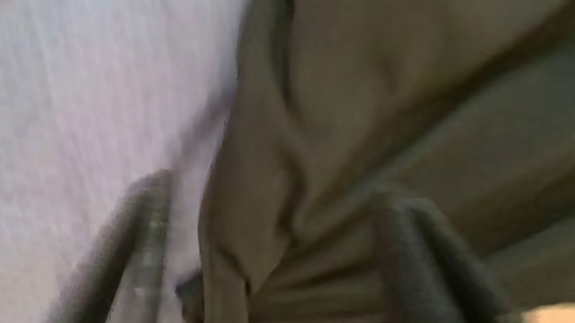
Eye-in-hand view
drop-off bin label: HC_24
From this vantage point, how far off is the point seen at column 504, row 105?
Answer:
around 24.2 centimeters
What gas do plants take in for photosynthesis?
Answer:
carbon dioxide
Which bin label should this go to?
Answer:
It should go to HC_24.
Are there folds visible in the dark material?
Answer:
Yes, there are several folds running through it.
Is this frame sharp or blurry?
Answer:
It's blurry, with soft edges all over the frame.
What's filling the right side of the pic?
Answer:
dark, creased fabric
